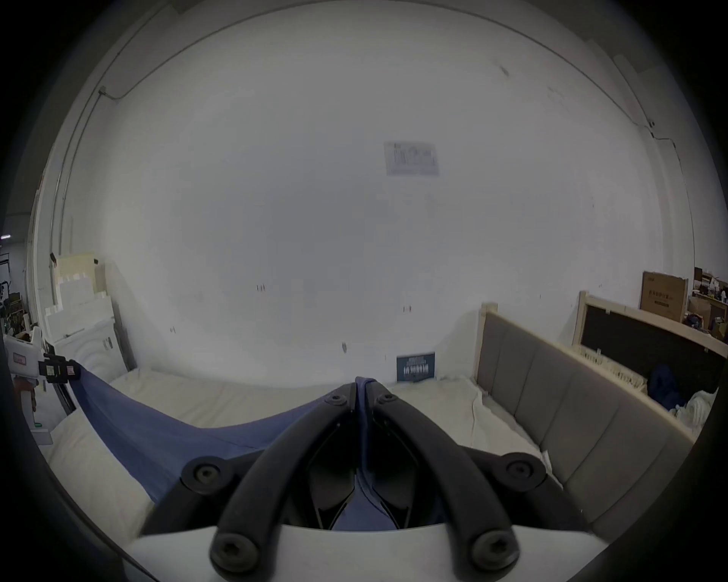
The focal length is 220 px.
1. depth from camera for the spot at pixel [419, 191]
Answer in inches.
It's 31.6 inches away.
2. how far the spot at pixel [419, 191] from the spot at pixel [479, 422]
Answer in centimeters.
Somewhere around 87.7 centimeters.
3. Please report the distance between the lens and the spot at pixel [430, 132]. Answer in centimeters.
That's 75.7 centimeters.
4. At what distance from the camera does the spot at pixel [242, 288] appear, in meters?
Depth: 0.845 meters.
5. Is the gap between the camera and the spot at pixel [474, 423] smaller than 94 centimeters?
yes
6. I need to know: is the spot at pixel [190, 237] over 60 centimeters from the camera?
yes
